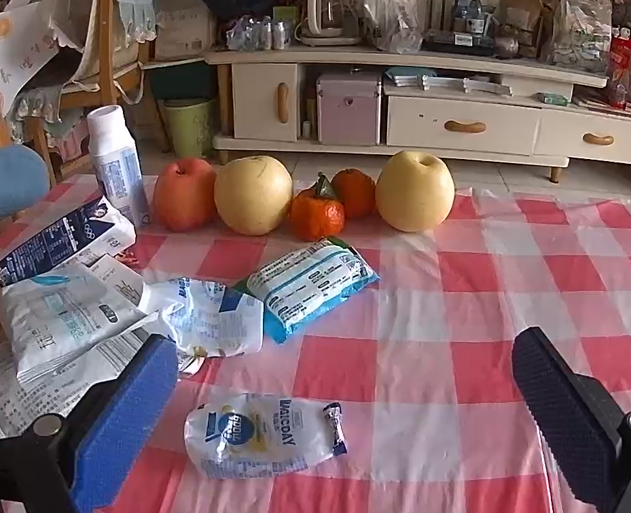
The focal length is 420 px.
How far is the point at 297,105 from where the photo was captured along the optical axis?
1.404 m

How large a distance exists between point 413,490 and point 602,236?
361 mm

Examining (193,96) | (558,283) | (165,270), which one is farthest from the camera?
(193,96)

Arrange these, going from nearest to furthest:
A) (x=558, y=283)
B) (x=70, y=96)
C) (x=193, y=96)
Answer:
1. (x=558, y=283)
2. (x=70, y=96)
3. (x=193, y=96)

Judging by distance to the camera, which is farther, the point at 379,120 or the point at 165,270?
the point at 379,120

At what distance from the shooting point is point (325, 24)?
50.14 inches

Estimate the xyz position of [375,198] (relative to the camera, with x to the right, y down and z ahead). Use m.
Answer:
(0.062, -0.060, 0.423)

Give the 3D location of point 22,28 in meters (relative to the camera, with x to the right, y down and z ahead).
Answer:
(-1.037, -0.743, 1.008)

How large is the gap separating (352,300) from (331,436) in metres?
0.140

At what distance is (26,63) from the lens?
108.3 cm

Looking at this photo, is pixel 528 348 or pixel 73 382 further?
pixel 73 382

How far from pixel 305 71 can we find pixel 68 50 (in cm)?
90.5

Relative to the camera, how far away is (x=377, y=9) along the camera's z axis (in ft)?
3.806

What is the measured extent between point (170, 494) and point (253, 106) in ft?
4.565

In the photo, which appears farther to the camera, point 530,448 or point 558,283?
point 558,283

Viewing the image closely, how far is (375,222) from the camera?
0.438 metres

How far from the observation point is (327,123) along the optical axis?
1.380 metres

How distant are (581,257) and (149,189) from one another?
50.6 centimetres

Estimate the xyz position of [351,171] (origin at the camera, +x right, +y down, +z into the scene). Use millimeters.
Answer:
(37, -88, 425)

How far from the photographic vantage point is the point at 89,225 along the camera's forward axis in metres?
0.311

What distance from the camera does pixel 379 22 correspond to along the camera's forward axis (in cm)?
118.6

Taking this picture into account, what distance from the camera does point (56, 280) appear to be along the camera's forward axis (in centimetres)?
26.9

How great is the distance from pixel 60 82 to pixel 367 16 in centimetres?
113.3
